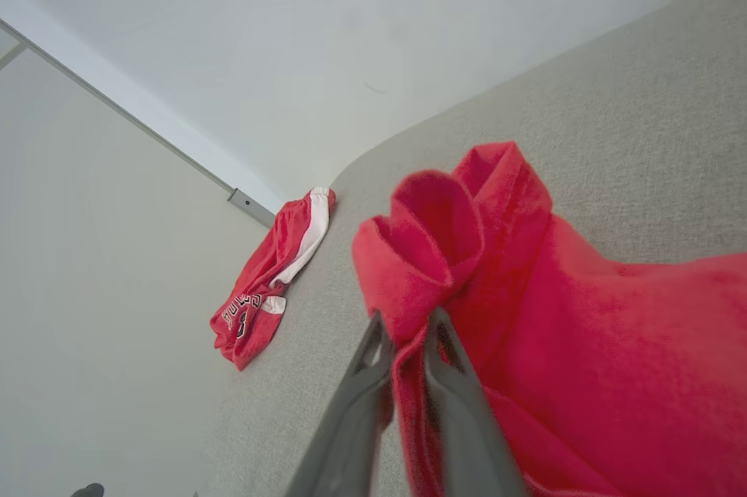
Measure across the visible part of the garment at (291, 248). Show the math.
Real size ≈ 22.3 cm
Edges: (224, 355), (329, 189)
Size in pixels = √((329 - 224)² + (355 - 189)²) = 196 px
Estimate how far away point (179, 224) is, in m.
0.926
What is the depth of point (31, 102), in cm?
76.2
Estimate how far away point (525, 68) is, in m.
0.483
